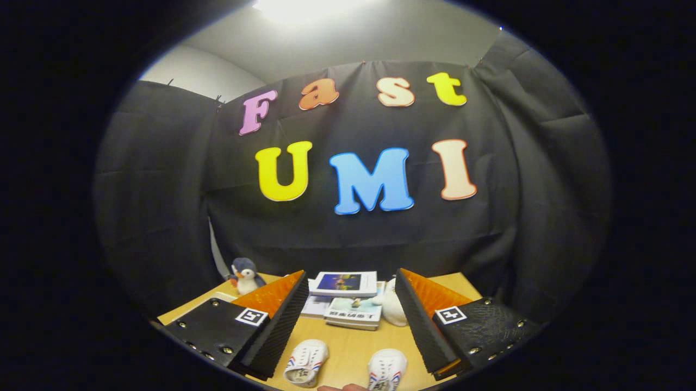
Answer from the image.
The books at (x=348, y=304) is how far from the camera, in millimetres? 459 mm
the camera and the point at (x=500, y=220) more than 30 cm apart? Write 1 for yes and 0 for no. 1
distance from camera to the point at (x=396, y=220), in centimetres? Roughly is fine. 75 cm
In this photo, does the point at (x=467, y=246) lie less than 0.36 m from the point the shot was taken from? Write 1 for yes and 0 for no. 0
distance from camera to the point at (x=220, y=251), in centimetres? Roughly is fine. 101 cm
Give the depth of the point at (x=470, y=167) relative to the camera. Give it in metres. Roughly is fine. 0.69 m
